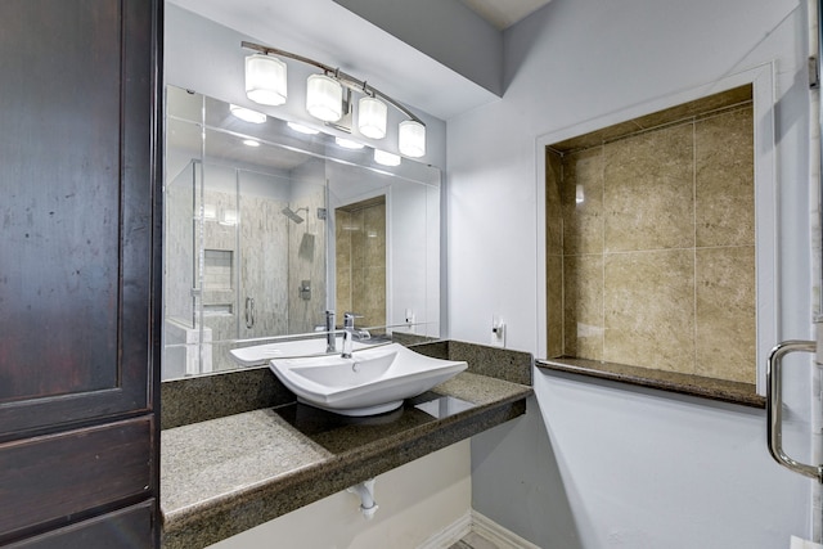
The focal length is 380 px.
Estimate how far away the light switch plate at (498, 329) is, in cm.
186.0
